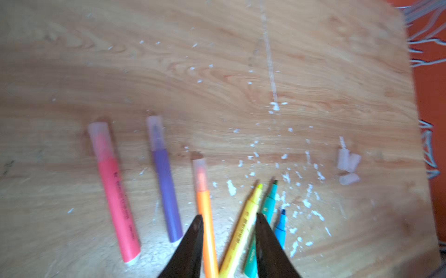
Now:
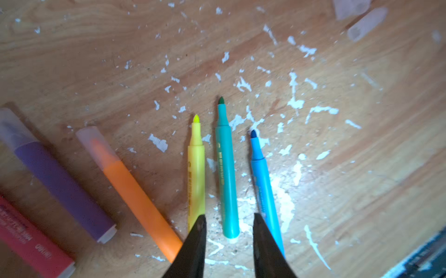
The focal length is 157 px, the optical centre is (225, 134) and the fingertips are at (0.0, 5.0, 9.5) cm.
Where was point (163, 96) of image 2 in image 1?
[246, 159]
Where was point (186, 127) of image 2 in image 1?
[249, 186]
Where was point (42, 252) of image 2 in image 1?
[129, 231]
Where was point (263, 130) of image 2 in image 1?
[287, 211]
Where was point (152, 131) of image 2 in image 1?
[230, 178]
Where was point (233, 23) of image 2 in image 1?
[294, 140]
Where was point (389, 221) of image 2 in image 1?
out of view
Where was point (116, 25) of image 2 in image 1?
[240, 104]
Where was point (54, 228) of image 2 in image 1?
[138, 215]
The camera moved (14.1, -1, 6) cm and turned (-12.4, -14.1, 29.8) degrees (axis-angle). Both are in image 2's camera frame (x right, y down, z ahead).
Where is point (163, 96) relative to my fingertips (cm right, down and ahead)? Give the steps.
Match in image 1: (246, 159)
Lens distortion: small
With the camera's turn undone = (246, 159) rotated by (12.4, 14.1, -29.8) degrees = (287, 102)
Shift in x = 287 − 163 = 124 px
Pixels from centre = 287 − 225 = 62 px
Depth = (focal length × move right − pixels from centre × move ahead) / shift = (157 × 14.1 − 62 × 6) / 124 = (2213.7 − 372) / 124 = 1841.7 / 124 = 14.9 cm
Right of the camera ≈ -5.9 cm
Down from the camera ≈ -3.4 cm
Offset = (right, down, depth) − fingertips = (-5.9, -3.4, 14.9) − (0.0, 5.0, 9.5) = (-5.9, -8.4, 5.4) cm
Between the fingers? no
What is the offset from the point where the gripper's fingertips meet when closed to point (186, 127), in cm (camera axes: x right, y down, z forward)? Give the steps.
Match in image 1: (249, 186)
Lens distortion: small
With the camera's turn undone = (249, 186) rotated by (12.4, 14.1, -29.8) degrees = (303, 125)
Shift in x = 303 − 186 = 117 px
Pixels from centre = 303 − 225 = 78 px
Depth = (focal length × move right − pixels from centre × move ahead) / shift = (157 × 14.1 − 78 × 6) / 117 = (2213.7 − 468) / 117 = 1745.7 / 117 = 14.9 cm
Right of the camera = (x − centre x) × depth / focal length = (186 − 225) × 14.9 / 157 = -3.7 cm
Down from the camera = (y − centre y) × depth / focal length = (127 − 134) × 14.9 / 157 = -0.7 cm
Offset = (right, down, depth) − fingertips = (-3.7, -0.7, 14.9) − (0.0, 5.0, 9.5) = (-3.7, -5.7, 5.4) cm
Between the fingers? no
